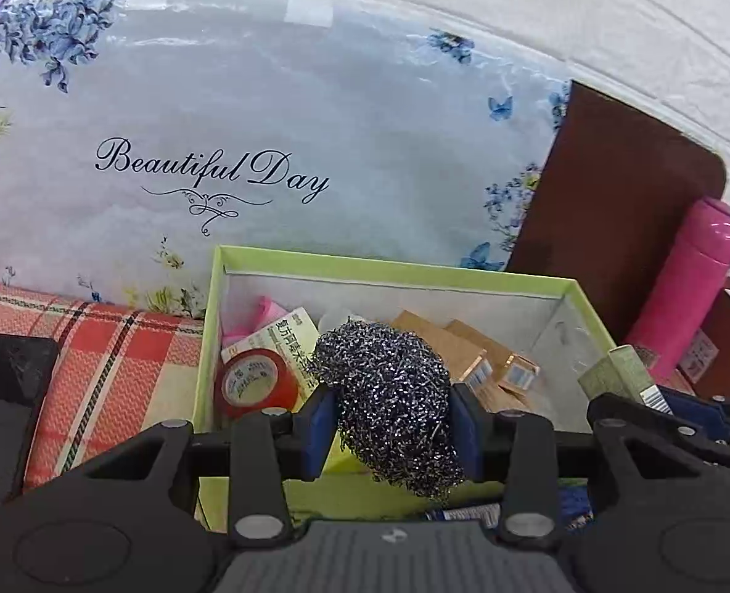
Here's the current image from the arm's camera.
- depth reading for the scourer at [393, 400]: 14 cm.
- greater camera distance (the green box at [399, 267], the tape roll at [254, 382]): The green box.
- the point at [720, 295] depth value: 38 cm.
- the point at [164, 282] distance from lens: 35 cm.
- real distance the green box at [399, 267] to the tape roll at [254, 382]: 13 cm.
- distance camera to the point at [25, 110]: 25 cm.
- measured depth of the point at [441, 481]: 13 cm.
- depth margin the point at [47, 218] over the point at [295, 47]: 5 cm.
